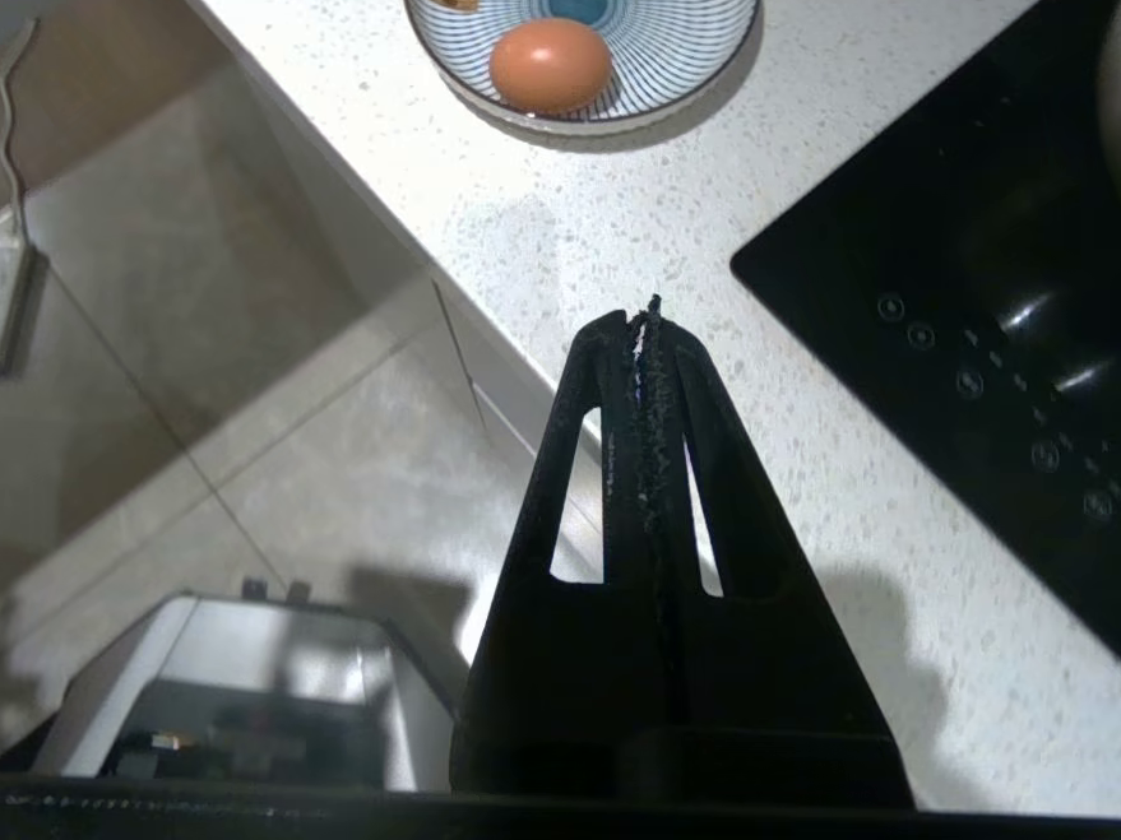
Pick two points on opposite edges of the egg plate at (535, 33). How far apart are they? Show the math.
Actual span ≈ 16.9 cm
Edge pixels: (415, 33), (750, 33)
Span in the image = 750 - 415 = 335 px
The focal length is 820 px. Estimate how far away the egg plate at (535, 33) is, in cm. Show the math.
Depth = focal length · actual span / span in the image = 820 · 16.9 / 335 = 41.4 cm
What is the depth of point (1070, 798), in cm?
33.0
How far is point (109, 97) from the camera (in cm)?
145.5
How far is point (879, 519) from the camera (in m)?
0.364
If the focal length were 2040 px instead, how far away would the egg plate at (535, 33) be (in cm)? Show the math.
Depth = focal length · actual span / span in the image = 2040 · 16.9 / 335 = 102.9 cm
